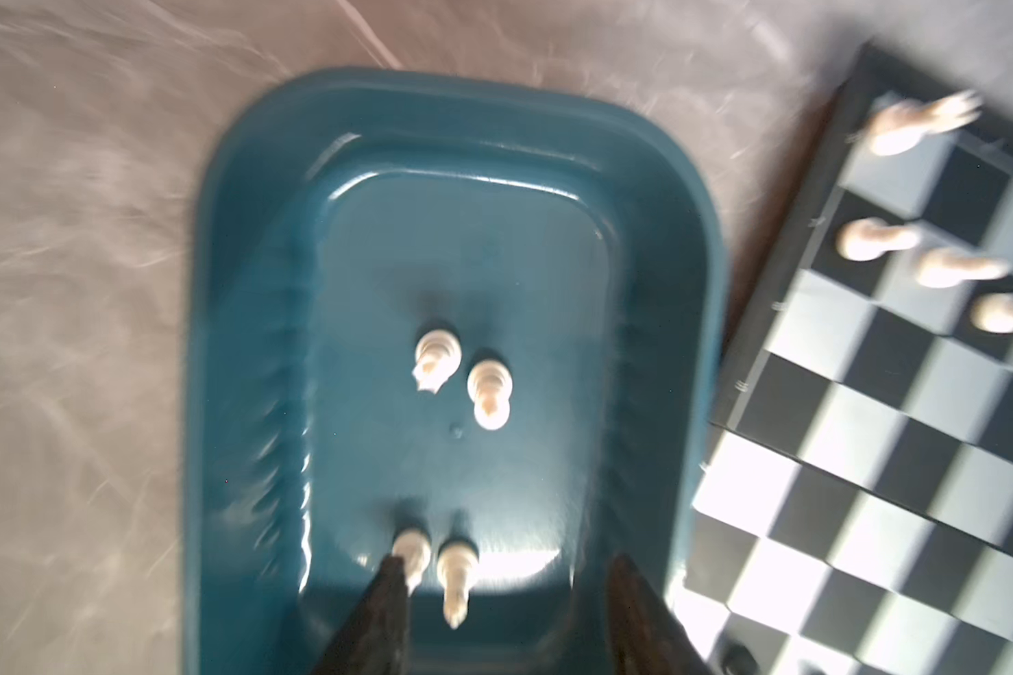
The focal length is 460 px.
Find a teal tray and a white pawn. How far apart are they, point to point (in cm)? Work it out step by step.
Teal tray: pixel (409, 203), depth ≈ 19.8 cm
White pawn: pixel (865, 238), depth ≈ 18.8 cm
Difference in the image plane ≈ 19.0 cm
Depth difference = 19.8 - 18.8 = 1.0 cm
Total distance = sqrt(difference in the image plane^2 + depth difference^2) = sqrt(19.0^2 + 1.0^2) = 19.0 cm
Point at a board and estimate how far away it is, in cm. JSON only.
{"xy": [939, 541], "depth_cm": 21.5}
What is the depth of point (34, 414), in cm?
20.6
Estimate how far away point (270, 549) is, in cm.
19.6
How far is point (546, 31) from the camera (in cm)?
19.8
